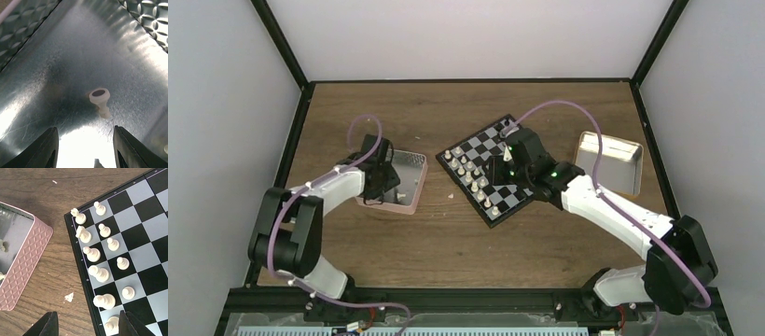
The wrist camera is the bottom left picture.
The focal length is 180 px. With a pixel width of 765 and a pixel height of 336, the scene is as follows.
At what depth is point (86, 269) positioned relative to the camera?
26.1 cm

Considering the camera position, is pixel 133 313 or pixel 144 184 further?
pixel 144 184

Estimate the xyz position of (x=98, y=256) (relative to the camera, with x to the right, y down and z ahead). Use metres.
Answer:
(0.020, 0.007, 0.254)

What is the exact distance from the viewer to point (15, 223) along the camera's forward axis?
375 mm

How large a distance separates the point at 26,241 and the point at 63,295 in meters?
0.105

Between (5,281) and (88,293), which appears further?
(5,281)

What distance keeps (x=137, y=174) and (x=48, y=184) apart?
7.08 inches

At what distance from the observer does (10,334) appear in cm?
30.1

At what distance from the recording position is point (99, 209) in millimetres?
271

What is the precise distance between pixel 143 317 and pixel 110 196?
0.606 ft

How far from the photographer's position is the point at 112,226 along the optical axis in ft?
0.869

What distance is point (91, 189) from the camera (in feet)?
1.064

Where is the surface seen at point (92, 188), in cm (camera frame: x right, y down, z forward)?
(1.6, -11.3, 32.3)

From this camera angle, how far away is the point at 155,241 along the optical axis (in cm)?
23.3

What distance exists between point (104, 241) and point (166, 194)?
107mm

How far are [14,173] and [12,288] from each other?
29.2 cm

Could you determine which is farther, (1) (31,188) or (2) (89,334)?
(1) (31,188)

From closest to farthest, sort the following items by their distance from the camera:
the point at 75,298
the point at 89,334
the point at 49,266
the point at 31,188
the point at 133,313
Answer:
1. the point at 133,313
2. the point at 89,334
3. the point at 75,298
4. the point at 49,266
5. the point at 31,188

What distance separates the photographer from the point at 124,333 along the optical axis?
81mm

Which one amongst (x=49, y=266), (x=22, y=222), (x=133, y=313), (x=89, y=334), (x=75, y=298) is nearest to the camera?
(x=133, y=313)

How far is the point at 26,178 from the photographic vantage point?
410 millimetres

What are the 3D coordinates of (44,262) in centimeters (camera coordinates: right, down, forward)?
(-7.1, 1.8, 31.8)

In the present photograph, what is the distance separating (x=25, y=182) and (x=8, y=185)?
0.173ft
